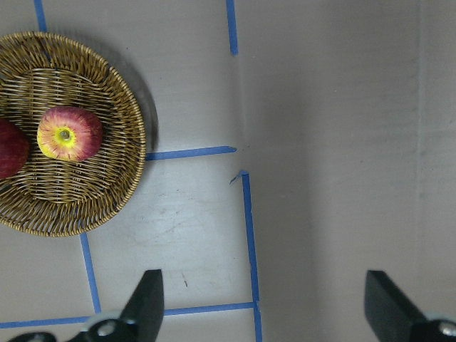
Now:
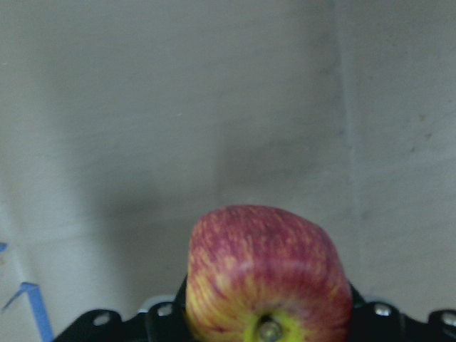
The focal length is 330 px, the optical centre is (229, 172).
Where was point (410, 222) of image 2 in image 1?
[445, 159]
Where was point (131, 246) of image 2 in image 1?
[299, 157]
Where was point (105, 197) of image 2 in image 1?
[291, 130]
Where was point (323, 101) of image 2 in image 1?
[409, 91]
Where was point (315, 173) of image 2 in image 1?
[399, 128]
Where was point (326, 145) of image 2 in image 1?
[407, 114]
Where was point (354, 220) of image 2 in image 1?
[416, 155]
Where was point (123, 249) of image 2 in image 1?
[295, 158]
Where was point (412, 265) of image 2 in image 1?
[443, 183]
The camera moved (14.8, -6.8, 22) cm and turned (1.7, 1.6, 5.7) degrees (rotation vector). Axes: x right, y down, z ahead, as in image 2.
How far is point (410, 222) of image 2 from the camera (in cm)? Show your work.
In image 1: (445, 159)
Lens distortion: small
Without the rotation = (445, 159) rotated by (-1.7, -1.6, -5.7) degrees = (430, 148)
Shift in y = 148 - 222 = -74 px
Pixels from centre = 148 - 172 = -24 px
Depth = (focal length × move down - pixels from centre × move ahead) / shift = (330 × (-6.8) - (-24) × 22) / (-74) = (-2244 - (-528)) / (-74) = -1716 / (-74) = 23.2 cm
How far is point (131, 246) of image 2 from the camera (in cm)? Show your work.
In image 1: (299, 157)
Lens distortion: small
Without the rotation = (299, 157) rotated by (-1.7, -1.6, -5.7) degrees = (288, 160)
Shift in x = 288 - 131 = 157 px
Pixels from centre = 288 - 229 = 59 px
Depth = (focal length × move right - pixels from centre × move ahead) / shift = (330 × 14.8 - 59 × 22) / 157 = (4884 - 1298) / 157 = 3586 / 157 = 22.8 cm
